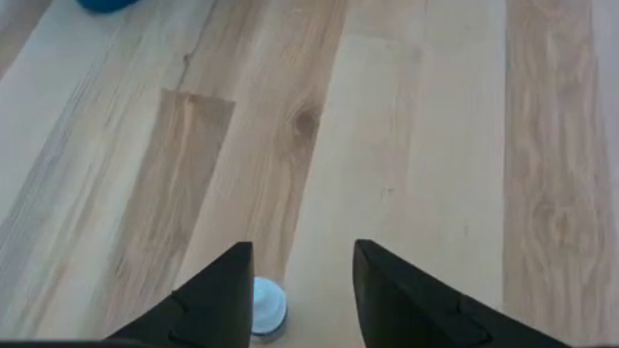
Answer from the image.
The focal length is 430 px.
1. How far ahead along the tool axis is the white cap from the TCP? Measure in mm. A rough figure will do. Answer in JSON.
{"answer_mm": 29}
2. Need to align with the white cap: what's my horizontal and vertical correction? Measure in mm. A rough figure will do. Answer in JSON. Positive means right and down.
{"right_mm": -10, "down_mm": 30}
